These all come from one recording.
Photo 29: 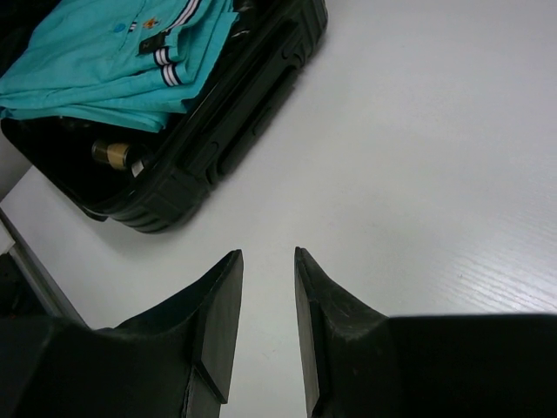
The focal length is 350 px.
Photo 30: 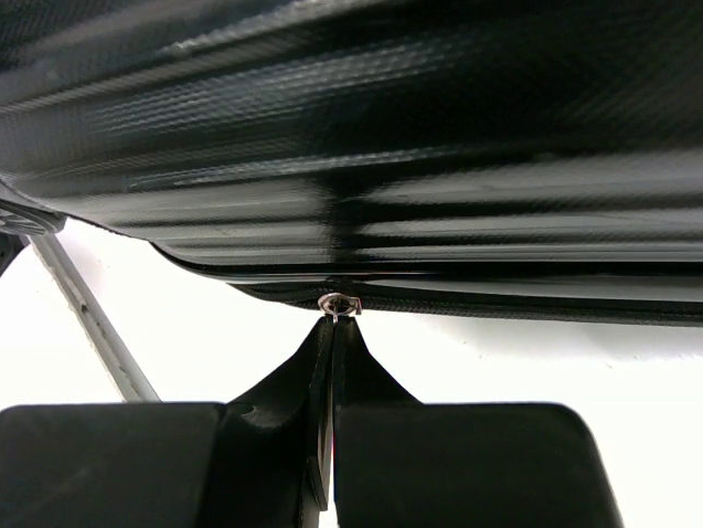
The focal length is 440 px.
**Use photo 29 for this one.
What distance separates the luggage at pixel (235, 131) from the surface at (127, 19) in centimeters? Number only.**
22.3

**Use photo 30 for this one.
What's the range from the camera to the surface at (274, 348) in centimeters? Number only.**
28.0

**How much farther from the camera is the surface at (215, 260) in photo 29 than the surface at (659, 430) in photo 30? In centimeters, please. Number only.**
19.9

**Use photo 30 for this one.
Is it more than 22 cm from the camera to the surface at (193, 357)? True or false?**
true

